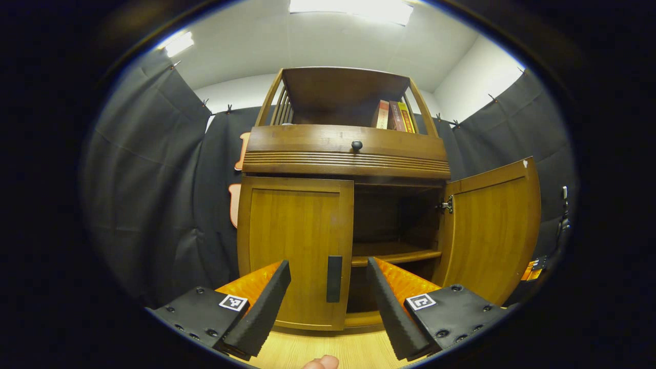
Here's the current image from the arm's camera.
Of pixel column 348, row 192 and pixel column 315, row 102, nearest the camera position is pixel column 348, row 192.
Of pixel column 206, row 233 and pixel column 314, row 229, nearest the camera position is pixel column 314, row 229.
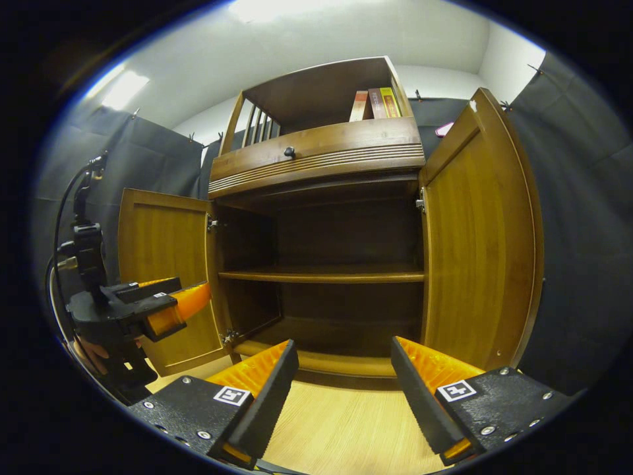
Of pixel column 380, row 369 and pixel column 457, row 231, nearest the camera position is pixel column 457, row 231.
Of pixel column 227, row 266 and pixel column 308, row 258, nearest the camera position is pixel column 227, row 266.
